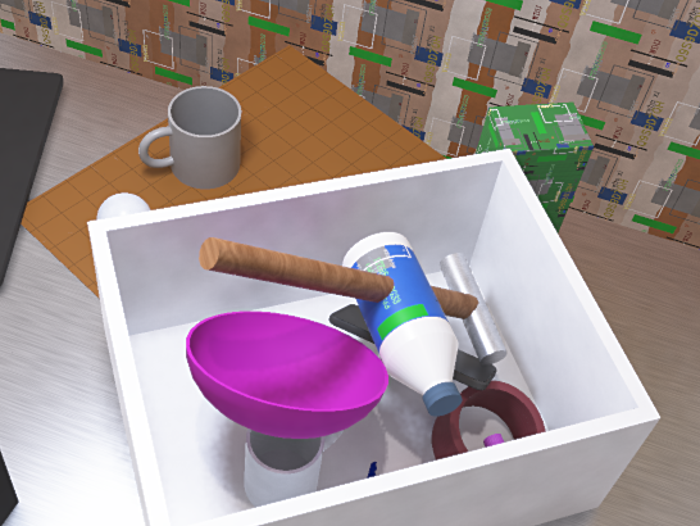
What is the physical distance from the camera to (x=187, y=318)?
100.1cm

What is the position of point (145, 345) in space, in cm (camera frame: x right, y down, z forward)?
(-20.0, 8.1, 98.8)

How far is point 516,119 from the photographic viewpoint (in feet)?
3.292

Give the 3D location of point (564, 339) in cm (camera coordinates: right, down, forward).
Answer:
(19.3, 6.8, 90.6)

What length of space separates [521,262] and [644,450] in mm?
218

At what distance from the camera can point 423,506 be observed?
790 mm

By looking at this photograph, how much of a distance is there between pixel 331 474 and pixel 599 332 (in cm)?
27.5

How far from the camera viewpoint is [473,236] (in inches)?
41.19

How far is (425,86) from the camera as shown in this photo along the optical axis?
5.026 ft

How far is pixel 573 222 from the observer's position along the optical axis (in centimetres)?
114.6

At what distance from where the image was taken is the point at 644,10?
131.4 cm

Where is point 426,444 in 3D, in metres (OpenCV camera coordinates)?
(0.072, 0.171, 0.954)

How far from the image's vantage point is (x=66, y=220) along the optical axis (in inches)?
42.26

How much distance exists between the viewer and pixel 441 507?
0.805 meters
